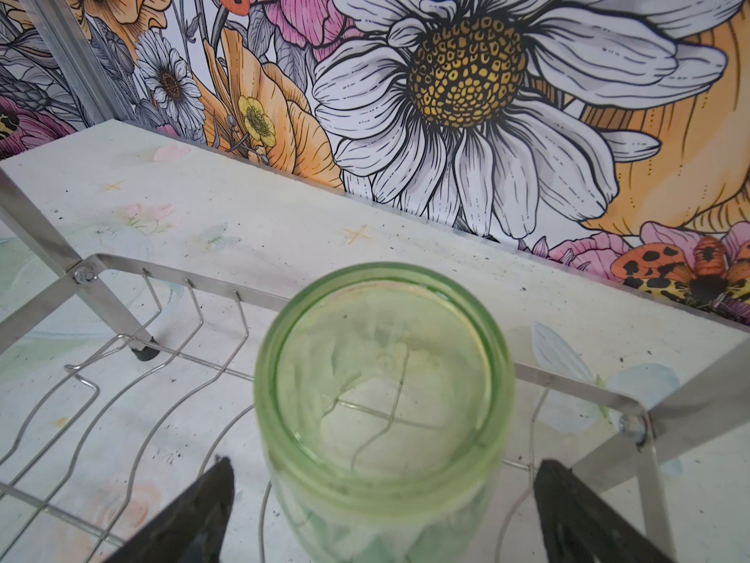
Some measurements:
How far must the end effector move forward until its tips are level with the dish rack seen at (639, 450)? No need to be exact. -> 2 cm
Say whether the arm needs to shift left or right to align with the dish rack seen at (639, 450). -> Right
